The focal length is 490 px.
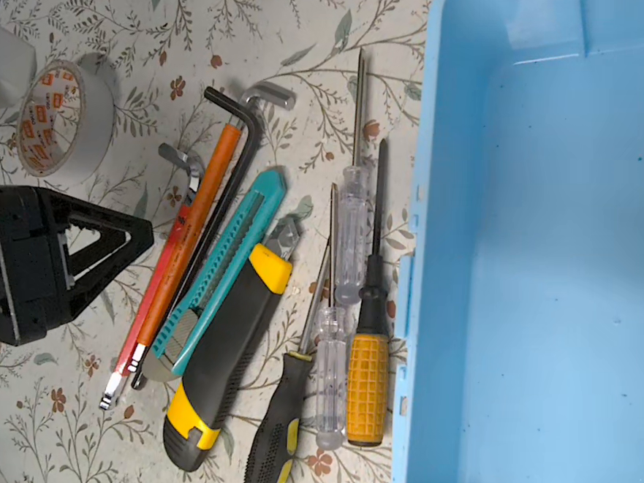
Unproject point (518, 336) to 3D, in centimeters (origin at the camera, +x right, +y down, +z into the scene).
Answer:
(9.7, 4.4, 23.0)

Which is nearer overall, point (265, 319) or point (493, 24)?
point (493, 24)

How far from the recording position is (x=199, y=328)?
0.329m

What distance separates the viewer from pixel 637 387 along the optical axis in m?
0.200

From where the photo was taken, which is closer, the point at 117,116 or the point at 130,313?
the point at 130,313

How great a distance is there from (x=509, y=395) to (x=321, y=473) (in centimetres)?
12.0

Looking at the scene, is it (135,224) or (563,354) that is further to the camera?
(135,224)

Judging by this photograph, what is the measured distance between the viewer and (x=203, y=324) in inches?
12.90

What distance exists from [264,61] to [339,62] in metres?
0.062

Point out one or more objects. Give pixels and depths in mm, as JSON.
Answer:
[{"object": "tape roll", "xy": [65, 118], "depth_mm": 460}]

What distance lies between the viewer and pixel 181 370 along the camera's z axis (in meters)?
0.334

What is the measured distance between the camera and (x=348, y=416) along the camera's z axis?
255 millimetres

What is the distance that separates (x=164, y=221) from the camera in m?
0.384

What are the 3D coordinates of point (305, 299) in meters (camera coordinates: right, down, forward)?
(-0.009, 0.035, 0.308)

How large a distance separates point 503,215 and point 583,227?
3.9cm

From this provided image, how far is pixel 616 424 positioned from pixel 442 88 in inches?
6.27

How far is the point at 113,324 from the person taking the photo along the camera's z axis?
395 millimetres

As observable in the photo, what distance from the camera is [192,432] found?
31.3 centimetres
